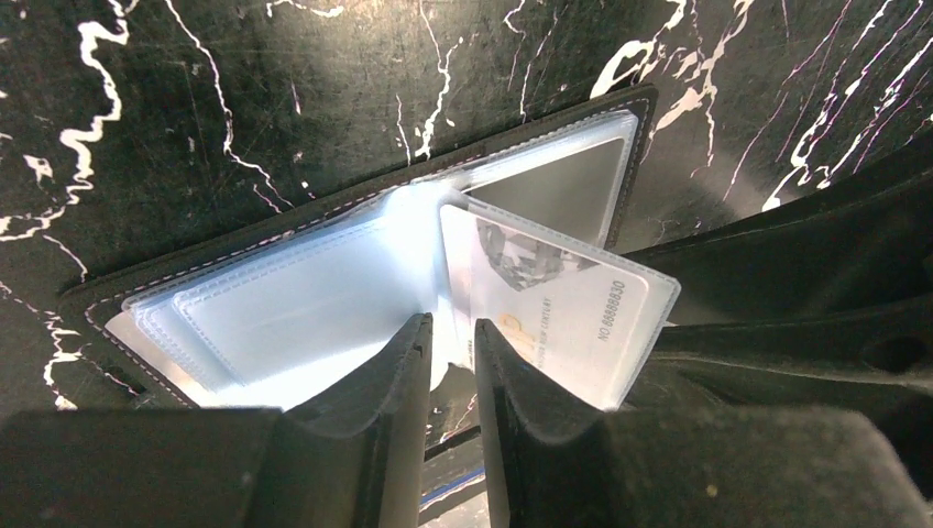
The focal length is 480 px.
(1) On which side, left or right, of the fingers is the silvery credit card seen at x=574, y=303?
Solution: right
